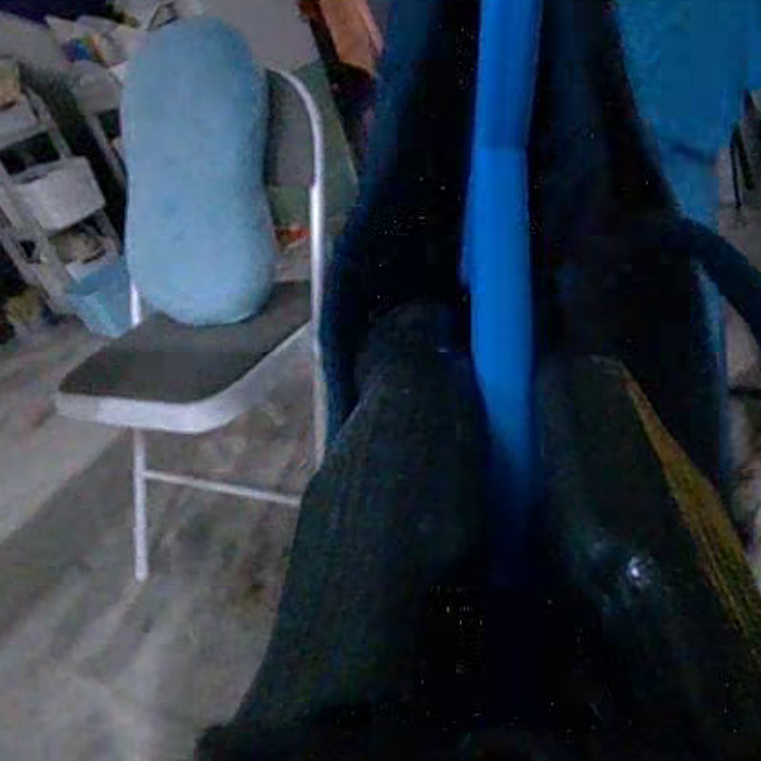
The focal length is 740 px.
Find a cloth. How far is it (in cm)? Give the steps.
Pixel: (201, 245)
Opposite edges: (192, 19), (204, 323)
Size in pixels = √((204 - 192)² + (323 - 19)²) = 304 px
Physical size ≈ 43.1 cm
Depth = focal length · physical size / size in pixels = 740 · 43.1 / 304 = 104.9 cm
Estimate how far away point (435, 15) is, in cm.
10.0
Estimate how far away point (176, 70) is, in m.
1.02
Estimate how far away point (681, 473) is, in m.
0.07
